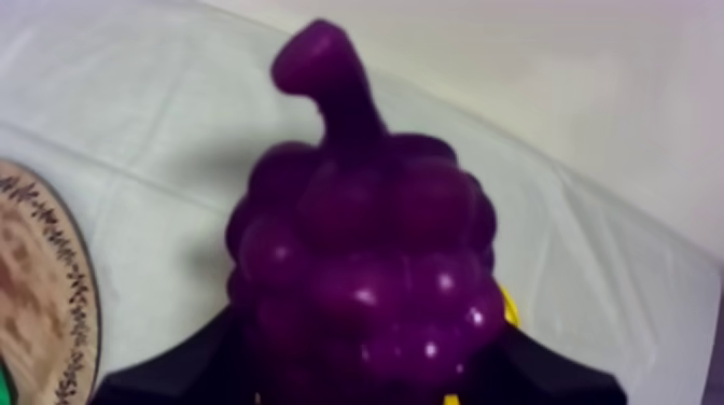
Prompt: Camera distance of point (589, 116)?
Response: Depth: 15.6 in.

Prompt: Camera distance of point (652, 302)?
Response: Depth: 19.3 in.

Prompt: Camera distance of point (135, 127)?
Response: Depth: 13.7 in.

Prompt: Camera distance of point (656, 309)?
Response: Depth: 19.4 in.

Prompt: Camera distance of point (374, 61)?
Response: Depth: 16.5 in.

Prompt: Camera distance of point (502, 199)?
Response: Depth: 17.4 in.

